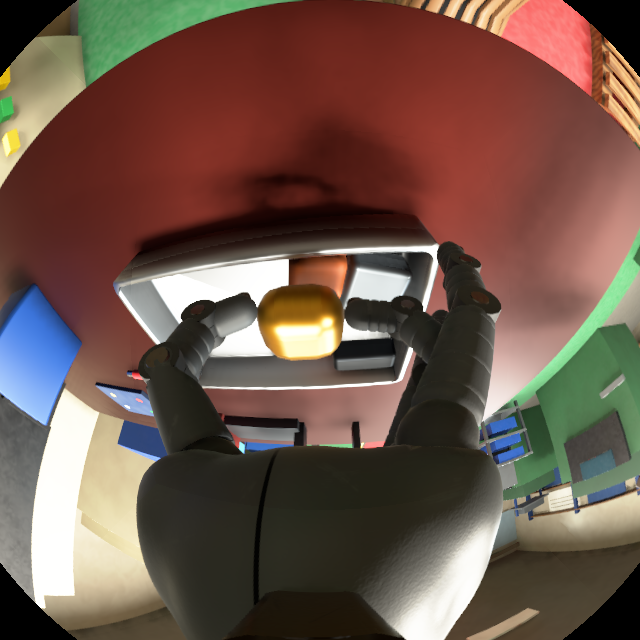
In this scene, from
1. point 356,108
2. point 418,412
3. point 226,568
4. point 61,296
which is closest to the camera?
point 226,568

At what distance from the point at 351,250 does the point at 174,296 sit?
0.626 feet

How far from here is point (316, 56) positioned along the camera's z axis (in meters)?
0.08

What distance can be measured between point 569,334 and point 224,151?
0.59 m

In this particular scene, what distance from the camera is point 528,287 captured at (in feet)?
0.70

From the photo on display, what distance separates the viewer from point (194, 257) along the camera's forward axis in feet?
0.49

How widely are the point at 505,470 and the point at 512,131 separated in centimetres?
483.6

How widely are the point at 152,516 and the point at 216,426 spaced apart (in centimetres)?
3.9

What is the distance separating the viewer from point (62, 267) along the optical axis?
7.16 inches

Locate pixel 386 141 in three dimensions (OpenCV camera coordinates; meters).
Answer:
(0.044, -0.119, 0.127)

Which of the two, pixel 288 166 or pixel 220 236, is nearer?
pixel 288 166

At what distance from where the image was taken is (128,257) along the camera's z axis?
0.615 ft

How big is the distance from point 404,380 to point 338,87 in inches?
14.82

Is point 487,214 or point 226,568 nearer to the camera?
point 226,568

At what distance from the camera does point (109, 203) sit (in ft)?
0.47

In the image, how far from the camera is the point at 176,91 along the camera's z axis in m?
0.09

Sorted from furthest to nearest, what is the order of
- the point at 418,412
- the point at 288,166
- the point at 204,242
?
the point at 204,242
the point at 288,166
the point at 418,412

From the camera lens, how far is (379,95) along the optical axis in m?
0.10

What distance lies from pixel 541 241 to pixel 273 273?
277 mm

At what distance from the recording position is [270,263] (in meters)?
0.20

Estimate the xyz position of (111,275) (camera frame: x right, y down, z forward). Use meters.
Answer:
(-0.239, -0.051, 0.201)

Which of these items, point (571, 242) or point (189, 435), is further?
point (571, 242)

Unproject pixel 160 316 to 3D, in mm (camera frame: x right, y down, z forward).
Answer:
(-166, -4, 215)
